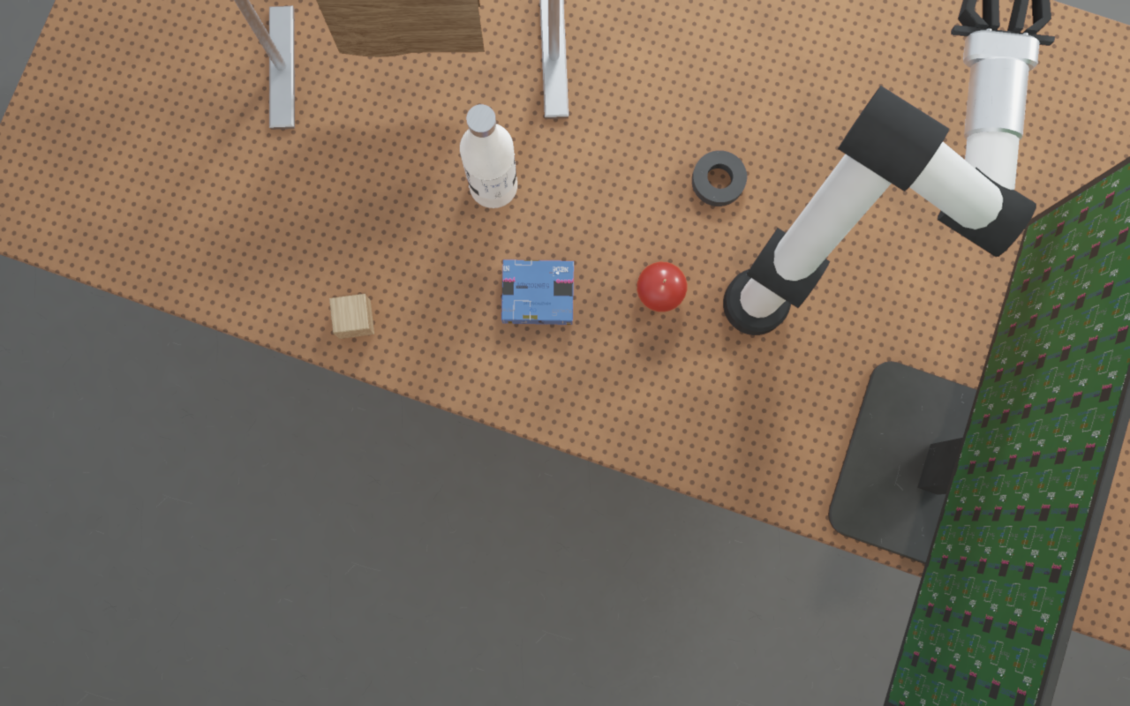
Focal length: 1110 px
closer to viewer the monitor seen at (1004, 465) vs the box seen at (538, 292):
the monitor
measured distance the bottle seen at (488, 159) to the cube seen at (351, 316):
26 cm
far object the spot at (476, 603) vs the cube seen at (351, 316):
the spot at (476, 603)
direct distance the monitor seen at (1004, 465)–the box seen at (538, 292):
56 cm
